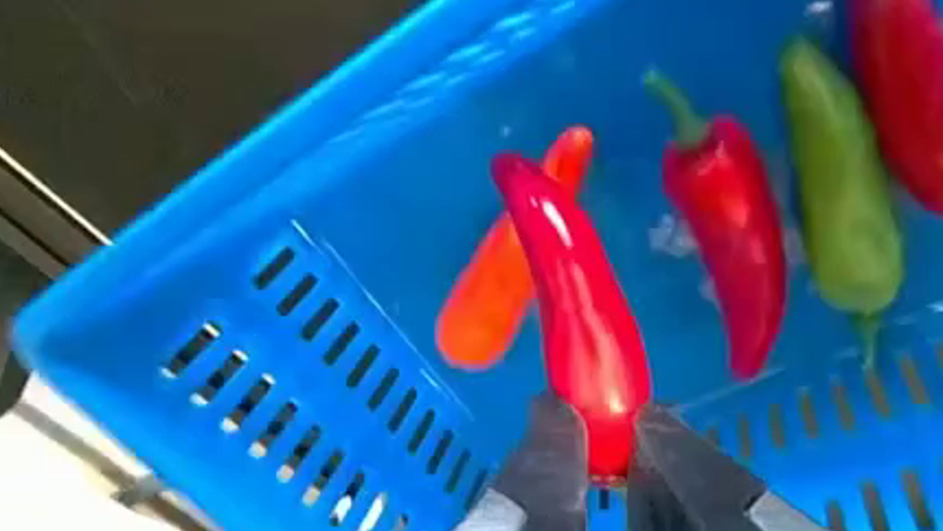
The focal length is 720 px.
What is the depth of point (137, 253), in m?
0.104
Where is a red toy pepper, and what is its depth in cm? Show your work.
Location: (595, 354)
Opposite edges: (542, 321), (624, 299)
Span in pixels = √((624 − 542)² + (321 − 299)²) = 85 px
Real span ≈ 1.3 cm
Distance = focal length × real span ÷ span in pixels = 720 × 1.3 ÷ 85 = 11.0 cm
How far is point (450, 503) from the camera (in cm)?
17.9
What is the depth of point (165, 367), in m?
0.128
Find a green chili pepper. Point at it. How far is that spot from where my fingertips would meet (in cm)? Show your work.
Where the fingertips would meet: at (618, 433), depth ≈ 10.9 cm
Green chili pepper: at (843, 185), depth ≈ 12.5 cm
Forward = object depth − fingertip depth = 12.5 − 10.9 = 1.6 cm
Right of the fingertips ≈ 4.1 cm
Down from the fingertips ≈ -4.1 cm
Straight-line distance = √(forward² + right² + down²) = √(1.6² + 4.1² + (-4.1)²) = 6.0 cm
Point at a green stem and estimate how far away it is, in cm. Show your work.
Location: (694, 128)
Opposite edges: (659, 72), (697, 144)
Span in pixels = √((697 − 659)² + (144 − 72)²) = 81 px
Real span ≈ 1.5 cm
Distance = focal length × real span ÷ span in pixels = 720 × 1.5 ÷ 81 = 13.3 cm
